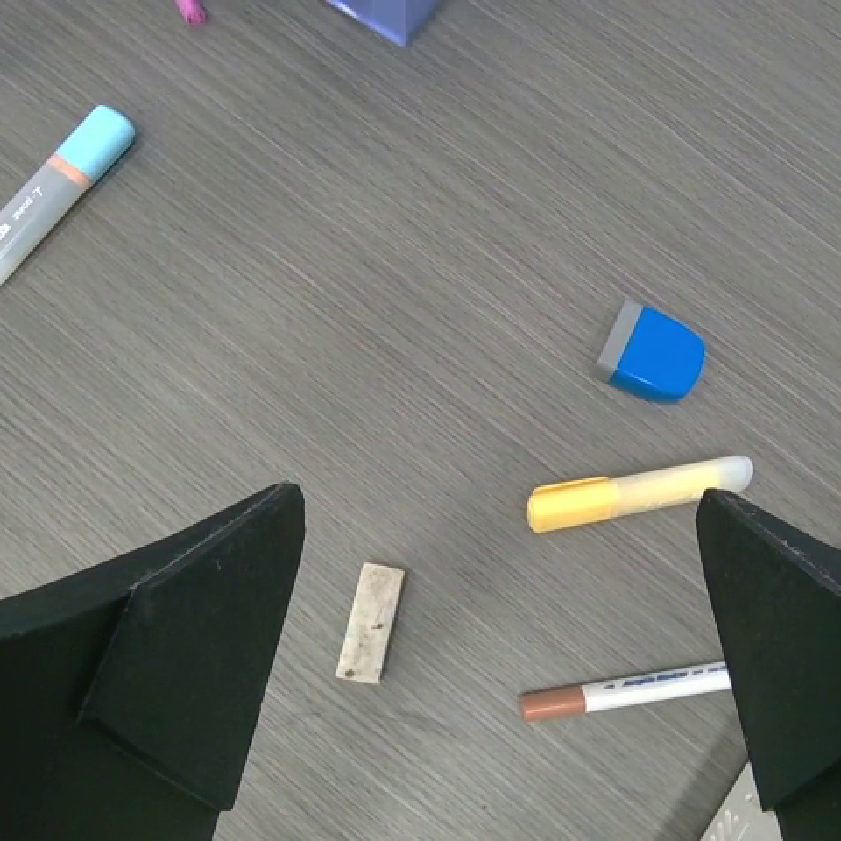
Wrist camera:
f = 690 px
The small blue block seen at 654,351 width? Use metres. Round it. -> 0.05
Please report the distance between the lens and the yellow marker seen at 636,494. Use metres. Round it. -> 0.34
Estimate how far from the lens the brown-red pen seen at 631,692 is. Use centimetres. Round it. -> 33
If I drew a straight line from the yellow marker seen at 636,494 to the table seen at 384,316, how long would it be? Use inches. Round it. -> 6
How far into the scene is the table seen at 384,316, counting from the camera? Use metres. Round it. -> 0.37
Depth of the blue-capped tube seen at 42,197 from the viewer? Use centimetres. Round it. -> 36
